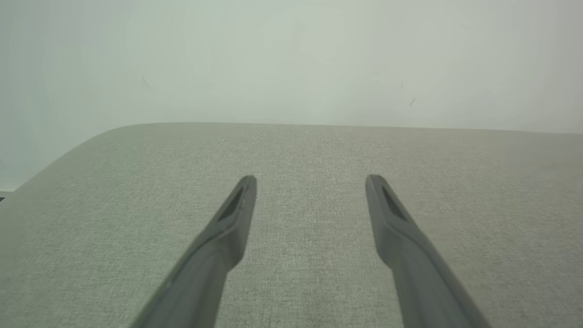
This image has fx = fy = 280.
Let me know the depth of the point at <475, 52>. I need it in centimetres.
Approximately 55.7 centimetres

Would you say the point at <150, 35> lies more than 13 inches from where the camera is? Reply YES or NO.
YES

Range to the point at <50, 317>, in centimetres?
Approximately 18.4 centimetres

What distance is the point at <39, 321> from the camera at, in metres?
Approximately 0.181 metres

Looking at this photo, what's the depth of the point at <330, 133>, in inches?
Approximately 16.6 inches

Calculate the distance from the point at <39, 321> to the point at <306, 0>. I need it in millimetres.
Approximately 578 millimetres

